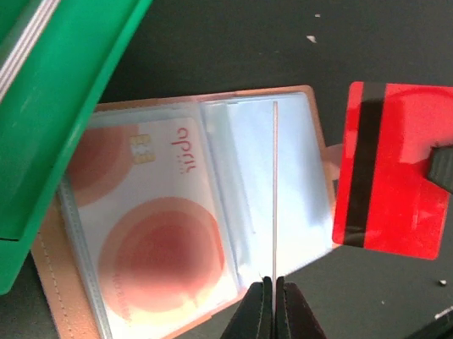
With respect to the gripper tips, the lateral displacement of the red card at (390, 210) is 2 inches right.
For the fingertips to be even with the red card at (390, 210), the arm must advance 3 inches.
